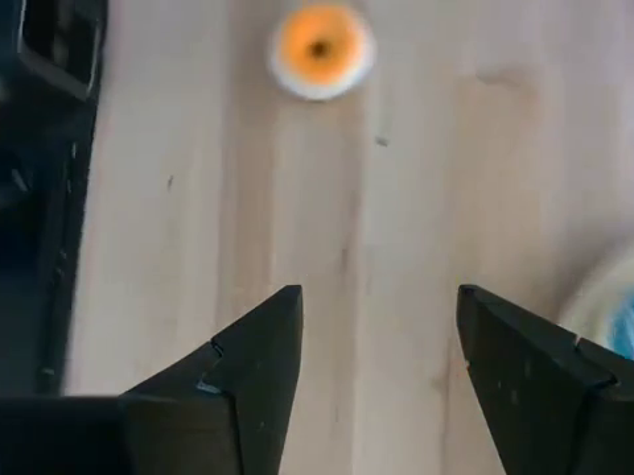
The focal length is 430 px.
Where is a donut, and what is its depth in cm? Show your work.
Location: (321, 52)
Edge pixels: (273, 75), (368, 27)
Size in the image = √((368 − 273)² + (75 − 27)²) = 106 px
True size ≈ 5.2 cm
Distance from the camera = focal length × true size / size in the image = 430 × 5.2 / 106 = 21.1 cm
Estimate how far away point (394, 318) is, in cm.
21.1
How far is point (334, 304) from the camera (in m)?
0.212
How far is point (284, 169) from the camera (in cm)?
22.1
